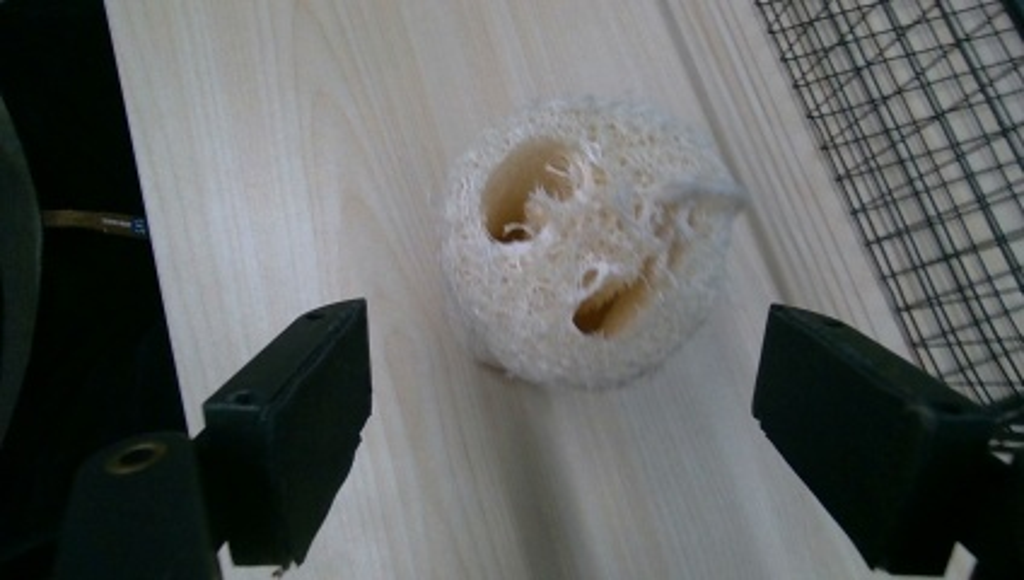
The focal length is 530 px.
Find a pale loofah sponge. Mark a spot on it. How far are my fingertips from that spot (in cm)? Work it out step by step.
Where the fingertips would meet: at (552, 330), depth ≈ 11.2 cm
Pale loofah sponge: at (595, 199), depth ≈ 10.8 cm
Ahead = object depth - fingertip depth = 10.8 - 11.2 = -0.4 cm
Right of the fingertips ≈ 0.9 cm
Down from the fingertips ≈ -2.7 cm
Distance = √(ahead² + right² + down²) = √((-0.4)² + 0.9² + (-2.7)²) = 2.9 cm
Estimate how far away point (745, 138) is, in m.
0.199
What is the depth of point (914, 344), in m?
0.186
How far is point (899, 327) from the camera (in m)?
0.187
